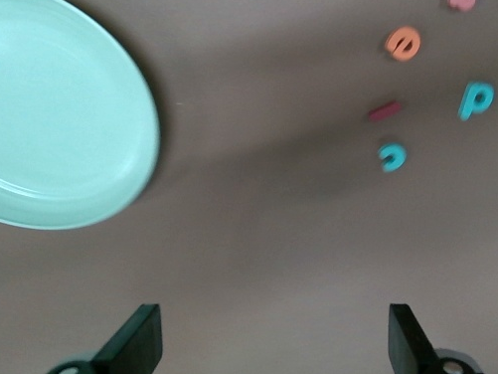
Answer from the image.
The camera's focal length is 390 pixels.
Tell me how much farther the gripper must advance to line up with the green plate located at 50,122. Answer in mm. 152 millimetres in the pointing direction.
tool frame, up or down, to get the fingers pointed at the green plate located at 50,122 Move the gripper up.
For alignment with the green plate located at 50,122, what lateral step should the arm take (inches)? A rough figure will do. It's 8 inches to the left.
